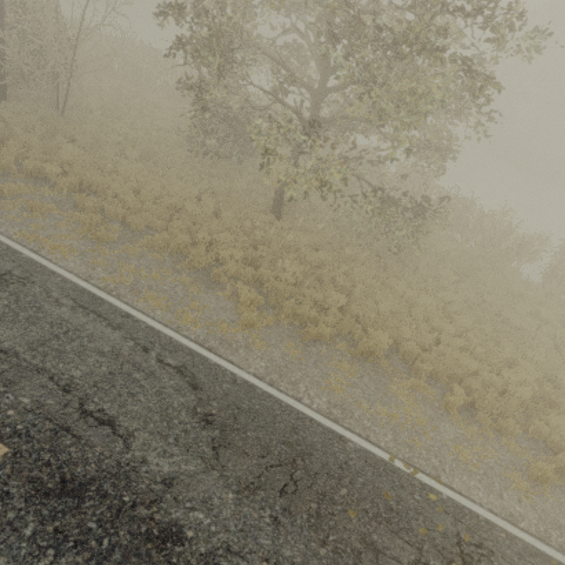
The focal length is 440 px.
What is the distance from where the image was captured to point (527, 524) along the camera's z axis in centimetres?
774

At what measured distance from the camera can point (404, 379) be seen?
9982 millimetres

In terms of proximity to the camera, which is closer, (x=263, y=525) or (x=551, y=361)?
(x=263, y=525)

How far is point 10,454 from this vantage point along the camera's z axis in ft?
21.1

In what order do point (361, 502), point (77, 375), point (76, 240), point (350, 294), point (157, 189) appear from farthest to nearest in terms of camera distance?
1. point (157, 189)
2. point (350, 294)
3. point (76, 240)
4. point (77, 375)
5. point (361, 502)

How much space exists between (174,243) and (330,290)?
4.44 meters

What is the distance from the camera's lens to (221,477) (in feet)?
22.6

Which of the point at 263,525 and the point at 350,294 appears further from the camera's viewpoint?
the point at 350,294

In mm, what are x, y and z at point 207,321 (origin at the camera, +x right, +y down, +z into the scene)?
(-1694, 907, 10227)

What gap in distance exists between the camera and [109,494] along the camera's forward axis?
6.28 m

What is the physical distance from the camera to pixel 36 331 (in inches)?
332

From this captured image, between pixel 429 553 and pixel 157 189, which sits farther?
pixel 157 189

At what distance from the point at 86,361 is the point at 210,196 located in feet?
28.6

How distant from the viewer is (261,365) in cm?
946

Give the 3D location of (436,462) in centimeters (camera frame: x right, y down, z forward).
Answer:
(304, 354, 844)

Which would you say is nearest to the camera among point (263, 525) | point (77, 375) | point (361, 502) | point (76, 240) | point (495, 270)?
point (263, 525)

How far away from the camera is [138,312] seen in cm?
970

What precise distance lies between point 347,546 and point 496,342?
866 cm

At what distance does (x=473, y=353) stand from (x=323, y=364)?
4.82m

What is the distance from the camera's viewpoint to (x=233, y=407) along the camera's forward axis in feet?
26.7

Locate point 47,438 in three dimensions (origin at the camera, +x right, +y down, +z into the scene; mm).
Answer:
(-3460, 2323, 6737)

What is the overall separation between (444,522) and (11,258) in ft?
33.4
